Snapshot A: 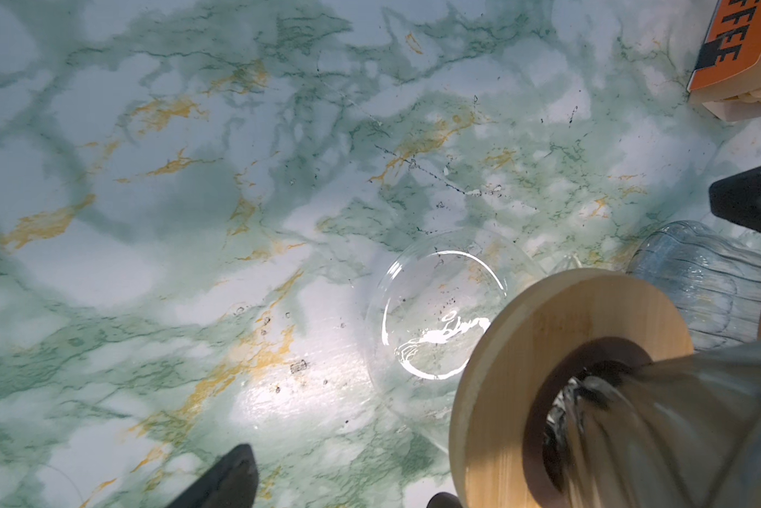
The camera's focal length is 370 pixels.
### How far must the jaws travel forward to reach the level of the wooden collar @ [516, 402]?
2.0 cm

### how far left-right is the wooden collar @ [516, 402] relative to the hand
Right 2.7 cm

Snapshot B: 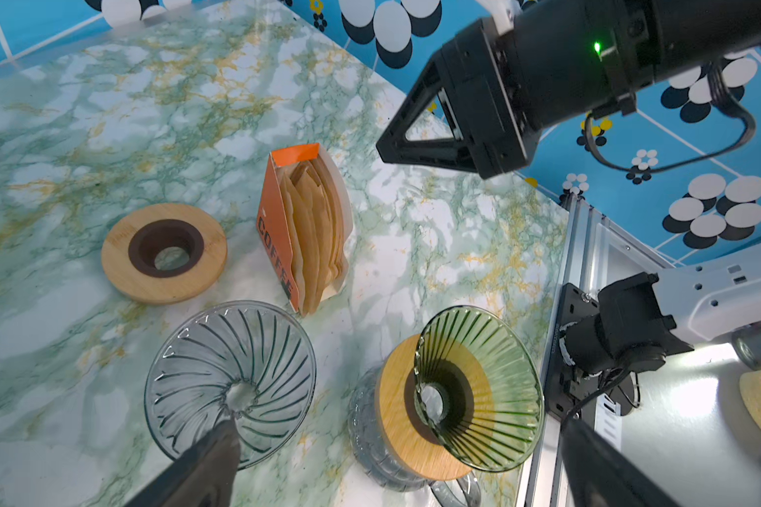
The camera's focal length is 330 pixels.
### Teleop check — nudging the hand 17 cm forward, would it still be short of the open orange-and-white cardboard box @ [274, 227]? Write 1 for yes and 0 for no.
1

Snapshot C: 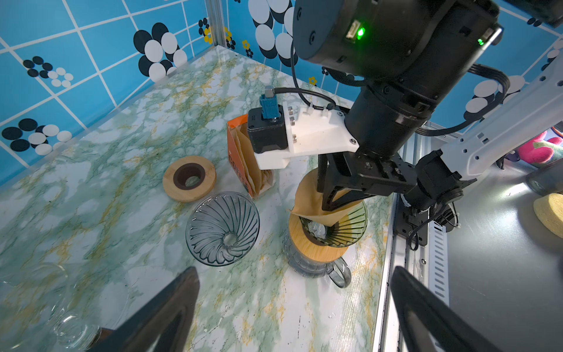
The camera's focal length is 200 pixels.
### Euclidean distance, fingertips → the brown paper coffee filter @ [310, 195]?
16.5 cm

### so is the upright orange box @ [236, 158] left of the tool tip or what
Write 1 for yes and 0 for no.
1

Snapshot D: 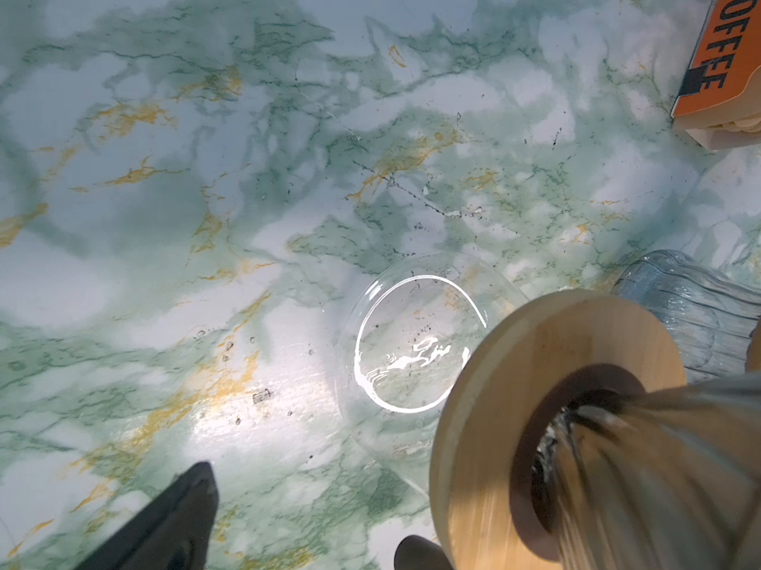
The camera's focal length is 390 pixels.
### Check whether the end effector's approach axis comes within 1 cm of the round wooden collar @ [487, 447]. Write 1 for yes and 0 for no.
0

